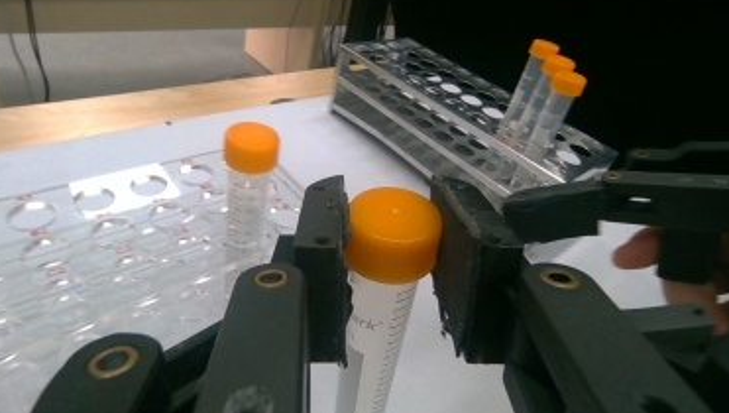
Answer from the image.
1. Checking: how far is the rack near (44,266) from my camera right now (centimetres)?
15.4
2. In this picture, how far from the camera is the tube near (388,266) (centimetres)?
9.1
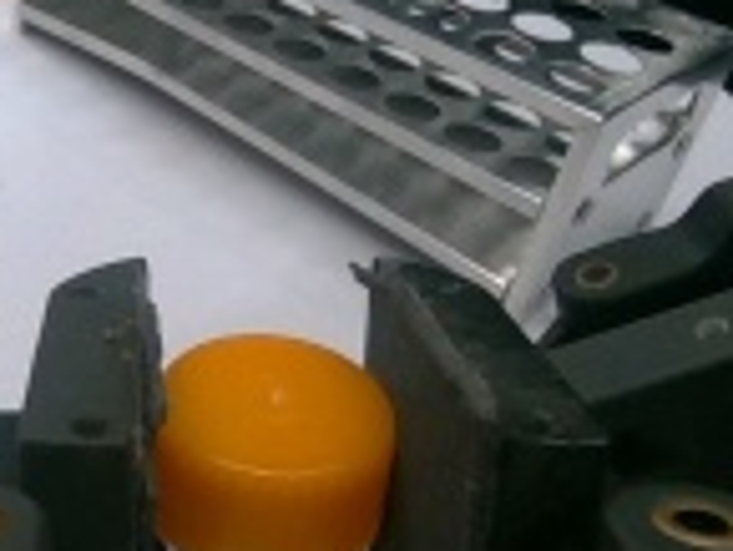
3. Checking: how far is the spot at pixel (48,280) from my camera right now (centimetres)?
32.0
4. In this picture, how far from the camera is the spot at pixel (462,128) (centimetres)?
35.8
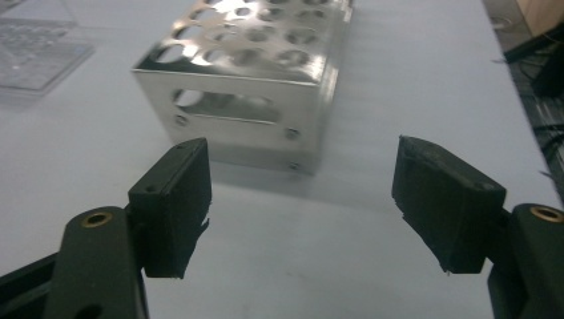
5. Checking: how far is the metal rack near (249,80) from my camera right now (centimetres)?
14.3
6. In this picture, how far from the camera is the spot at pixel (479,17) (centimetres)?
30.1
